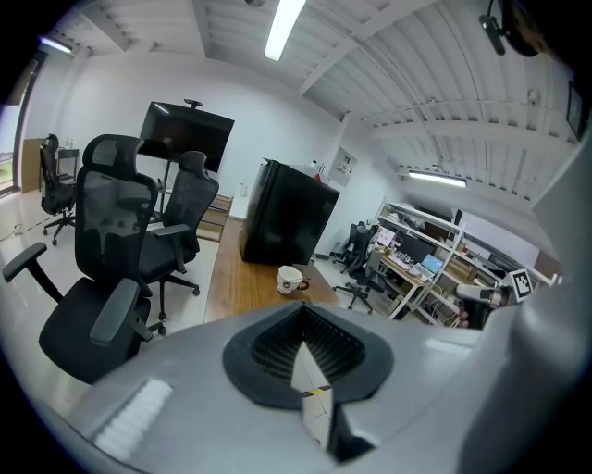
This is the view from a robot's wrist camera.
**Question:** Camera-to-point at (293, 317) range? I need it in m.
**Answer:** 0.09

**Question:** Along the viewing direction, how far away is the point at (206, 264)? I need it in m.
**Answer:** 1.46

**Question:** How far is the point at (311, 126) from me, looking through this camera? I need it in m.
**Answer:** 1.96

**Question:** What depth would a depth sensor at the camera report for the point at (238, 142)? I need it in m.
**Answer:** 1.70

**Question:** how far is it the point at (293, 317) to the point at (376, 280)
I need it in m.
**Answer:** 1.85

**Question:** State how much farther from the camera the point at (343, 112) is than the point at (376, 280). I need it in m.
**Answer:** 0.47

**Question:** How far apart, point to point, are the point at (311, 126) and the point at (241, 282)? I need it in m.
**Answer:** 2.49

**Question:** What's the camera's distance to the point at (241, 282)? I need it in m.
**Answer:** 0.52

